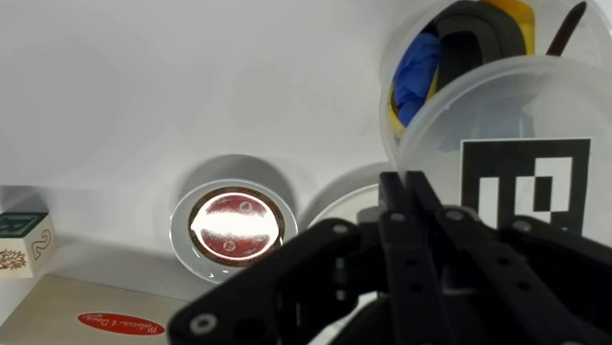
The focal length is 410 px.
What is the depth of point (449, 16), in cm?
20.5
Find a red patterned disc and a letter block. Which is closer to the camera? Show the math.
Red patterned disc: pixel (234, 229), depth ≈ 29.2 cm
Letter block: pixel (15, 244), depth ≈ 25.2 cm
Depths: 25.2 < 29.2
Answer: letter block
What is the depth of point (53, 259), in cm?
29.3
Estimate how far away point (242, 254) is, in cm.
29.9
